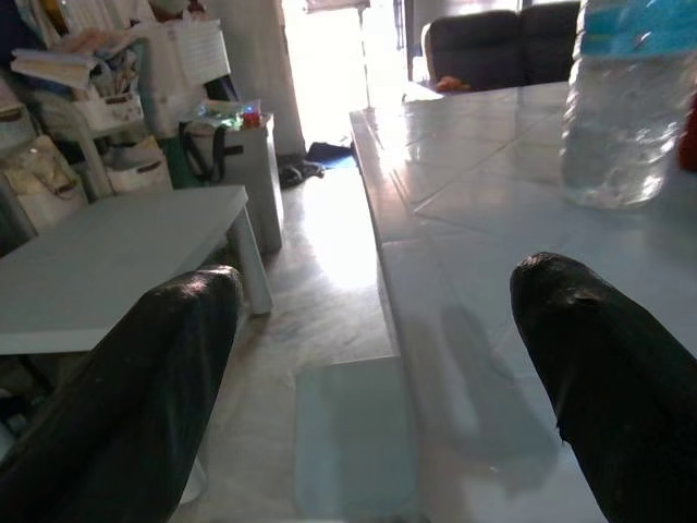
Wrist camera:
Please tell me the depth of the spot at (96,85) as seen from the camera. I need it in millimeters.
1243 millimeters

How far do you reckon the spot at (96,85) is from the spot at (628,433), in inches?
59.1 inches

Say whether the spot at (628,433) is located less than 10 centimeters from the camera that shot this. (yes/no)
yes

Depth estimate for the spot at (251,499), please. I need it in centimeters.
88.4 centimeters

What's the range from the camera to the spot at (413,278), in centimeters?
23.8 centimeters

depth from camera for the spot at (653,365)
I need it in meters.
0.061 meters

